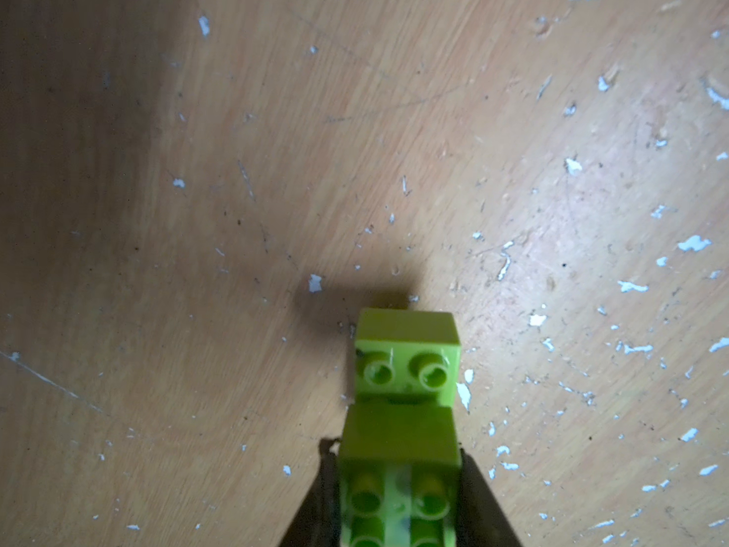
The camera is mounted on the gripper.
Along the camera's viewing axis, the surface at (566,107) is 10.1 centimetres out.
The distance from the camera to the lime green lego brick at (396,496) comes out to 8.4 centimetres.
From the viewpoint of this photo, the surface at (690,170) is 10.4 centimetres away.
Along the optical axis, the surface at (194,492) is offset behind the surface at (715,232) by 7.3 centimetres.
